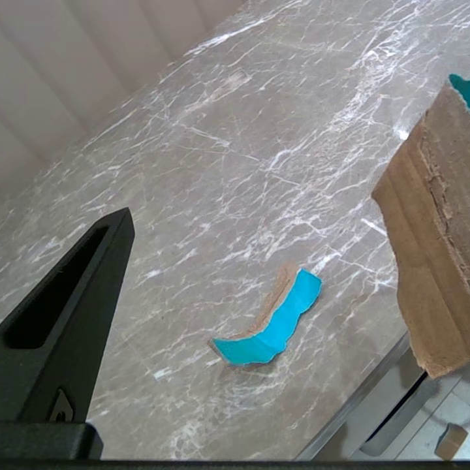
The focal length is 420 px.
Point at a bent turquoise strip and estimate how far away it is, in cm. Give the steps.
Location: (275, 322)
Edges: (229, 364), (317, 277)
Size in the image = sqrt((317 - 229)^2 + (364 - 277)^2) = 124 px
Real size ≈ 9.9 cm
Distance = focal length * real size / size in the image = 420 * 9.9 / 124 = 33.5 cm
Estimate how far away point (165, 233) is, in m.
0.446
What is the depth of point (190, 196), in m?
0.465
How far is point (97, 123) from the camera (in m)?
0.616
